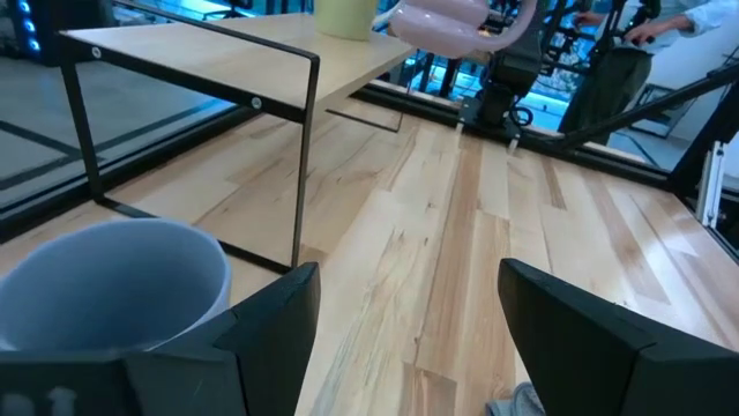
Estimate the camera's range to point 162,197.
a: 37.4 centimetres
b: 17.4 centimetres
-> a
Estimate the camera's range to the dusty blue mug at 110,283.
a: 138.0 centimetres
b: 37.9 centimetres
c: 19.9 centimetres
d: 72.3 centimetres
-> c
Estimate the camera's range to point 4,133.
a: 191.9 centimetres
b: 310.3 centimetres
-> a
